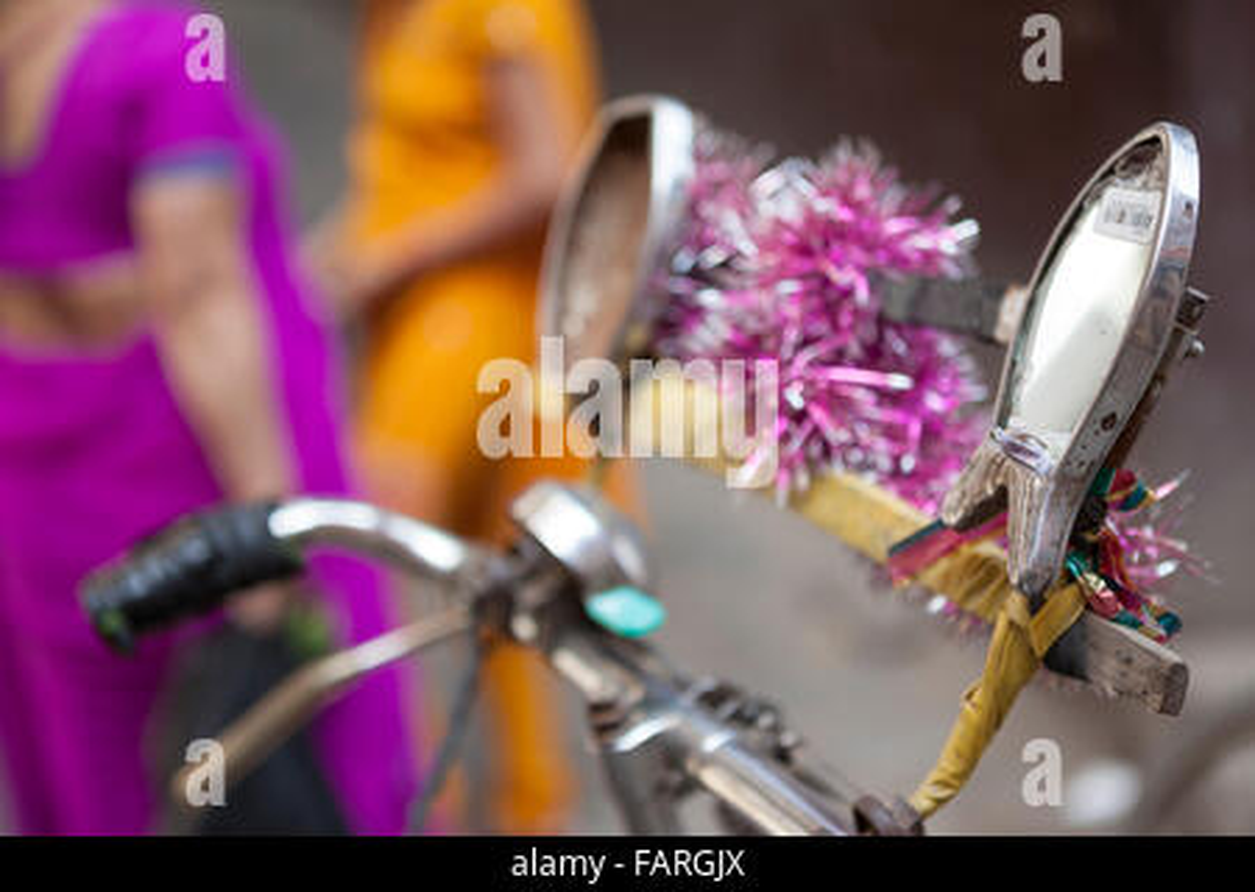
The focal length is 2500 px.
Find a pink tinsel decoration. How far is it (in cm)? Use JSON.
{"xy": [826, 313], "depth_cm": 100.0}
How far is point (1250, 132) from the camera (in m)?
1.11
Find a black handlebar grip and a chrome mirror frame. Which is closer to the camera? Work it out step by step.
Black handlebar grip: pixel (188, 572), depth ≈ 114.9 cm
Chrome mirror frame: pixel (1114, 402), depth ≈ 80.5 cm
Compare the depths: 80.5 < 114.9
Answer: chrome mirror frame
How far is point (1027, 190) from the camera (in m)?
1.09
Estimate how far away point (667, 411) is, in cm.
109.0
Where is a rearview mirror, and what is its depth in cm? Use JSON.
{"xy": [1083, 352], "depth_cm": 84.5}
